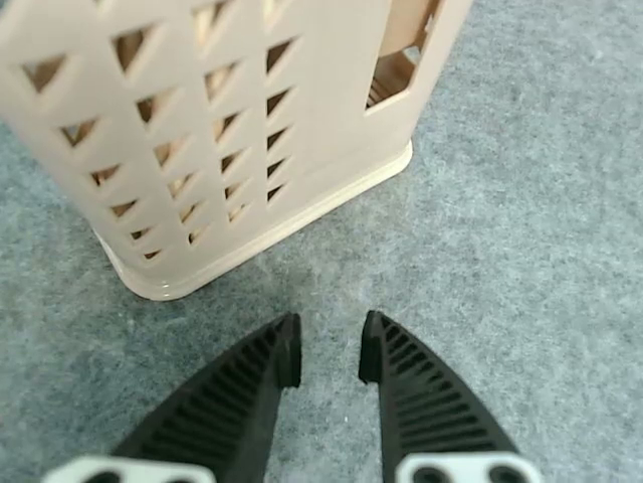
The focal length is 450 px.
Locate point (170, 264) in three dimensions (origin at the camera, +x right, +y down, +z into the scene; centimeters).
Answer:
(-5.5, 0.8, 15.5)

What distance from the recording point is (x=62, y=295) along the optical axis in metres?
0.169

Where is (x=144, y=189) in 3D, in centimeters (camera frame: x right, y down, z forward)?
(-4.7, -1.3, 11.3)

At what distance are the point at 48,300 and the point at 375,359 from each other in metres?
0.128

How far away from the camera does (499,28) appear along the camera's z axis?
10.59 inches

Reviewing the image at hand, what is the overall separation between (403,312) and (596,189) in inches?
4.75

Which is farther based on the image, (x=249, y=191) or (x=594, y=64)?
(x=594, y=64)

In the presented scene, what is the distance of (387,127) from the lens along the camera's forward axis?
176mm

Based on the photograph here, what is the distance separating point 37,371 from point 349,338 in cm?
10.9

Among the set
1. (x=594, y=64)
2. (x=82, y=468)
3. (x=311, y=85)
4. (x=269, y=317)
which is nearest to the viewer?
(x=82, y=468)

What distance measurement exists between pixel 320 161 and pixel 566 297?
0.119 meters

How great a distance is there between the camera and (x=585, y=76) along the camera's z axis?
25.8 cm

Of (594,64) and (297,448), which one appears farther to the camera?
(594,64)

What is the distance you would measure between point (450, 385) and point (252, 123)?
3.15 inches

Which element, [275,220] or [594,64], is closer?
[275,220]

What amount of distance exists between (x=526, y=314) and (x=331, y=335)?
8.2 cm

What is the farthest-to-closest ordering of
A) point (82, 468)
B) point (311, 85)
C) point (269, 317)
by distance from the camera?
point (269, 317) > point (311, 85) > point (82, 468)

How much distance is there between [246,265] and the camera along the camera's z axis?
18.1 centimetres

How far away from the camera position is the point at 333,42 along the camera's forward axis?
0.369ft

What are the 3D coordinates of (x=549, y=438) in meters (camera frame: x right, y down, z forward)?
(0.079, 0.071, 0.165)

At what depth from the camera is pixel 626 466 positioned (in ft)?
0.537

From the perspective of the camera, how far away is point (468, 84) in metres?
0.244

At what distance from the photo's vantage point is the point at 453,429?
0.269 ft
